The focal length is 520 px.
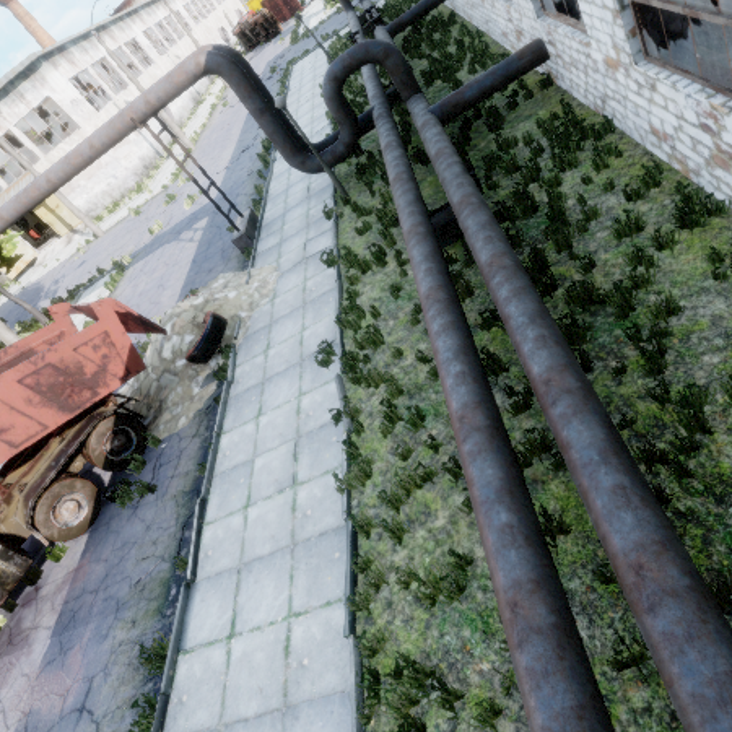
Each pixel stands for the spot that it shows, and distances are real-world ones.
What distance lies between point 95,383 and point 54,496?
93.5 inches

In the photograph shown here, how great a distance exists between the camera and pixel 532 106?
12370 mm

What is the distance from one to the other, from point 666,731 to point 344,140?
45.7 feet

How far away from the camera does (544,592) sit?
4643 millimetres

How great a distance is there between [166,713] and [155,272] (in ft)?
55.4

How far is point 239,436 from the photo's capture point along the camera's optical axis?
10.5 m

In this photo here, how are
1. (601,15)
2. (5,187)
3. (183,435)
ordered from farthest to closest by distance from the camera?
(5,187) → (183,435) → (601,15)

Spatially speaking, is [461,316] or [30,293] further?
[30,293]

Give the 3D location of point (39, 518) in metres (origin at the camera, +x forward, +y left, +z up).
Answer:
(10.54, 6.53, -2.97)

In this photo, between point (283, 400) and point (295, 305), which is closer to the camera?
point (283, 400)

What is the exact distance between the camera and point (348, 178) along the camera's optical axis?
15.9m

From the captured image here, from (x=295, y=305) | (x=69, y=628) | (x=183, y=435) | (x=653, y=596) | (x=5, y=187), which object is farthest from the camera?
(x=5, y=187)

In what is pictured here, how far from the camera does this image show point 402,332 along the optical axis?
9.73 metres

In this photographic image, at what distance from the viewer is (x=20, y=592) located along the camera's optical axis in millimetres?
11292

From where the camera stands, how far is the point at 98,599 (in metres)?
9.76

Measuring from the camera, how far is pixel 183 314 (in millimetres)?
13504

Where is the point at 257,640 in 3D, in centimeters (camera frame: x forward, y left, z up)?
(742, 147, -362)

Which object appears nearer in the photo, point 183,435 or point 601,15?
point 601,15

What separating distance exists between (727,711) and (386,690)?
3.06 meters

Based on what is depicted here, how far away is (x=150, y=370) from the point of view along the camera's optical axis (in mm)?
13579

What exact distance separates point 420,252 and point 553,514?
182 inches

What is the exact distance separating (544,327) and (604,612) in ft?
9.69

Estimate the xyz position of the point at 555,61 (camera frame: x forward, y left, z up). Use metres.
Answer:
(11.45, -4.37, 7.07)
